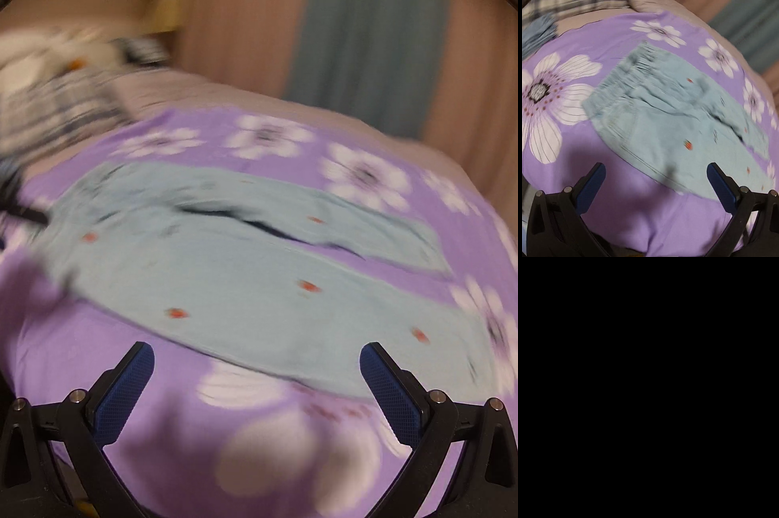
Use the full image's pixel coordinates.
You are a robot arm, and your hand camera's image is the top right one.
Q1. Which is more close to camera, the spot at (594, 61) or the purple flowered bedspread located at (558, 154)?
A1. I'd say the purple flowered bedspread located at (558, 154).

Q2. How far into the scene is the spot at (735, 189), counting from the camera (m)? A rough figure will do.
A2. Estimated at 0.06 m.

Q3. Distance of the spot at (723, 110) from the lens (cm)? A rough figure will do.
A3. Depth: 28 cm.

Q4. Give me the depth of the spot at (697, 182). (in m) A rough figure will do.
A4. Roughly 0.20 m from the viewpoint.

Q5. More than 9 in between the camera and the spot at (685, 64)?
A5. yes

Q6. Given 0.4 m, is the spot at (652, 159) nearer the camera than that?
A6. yes

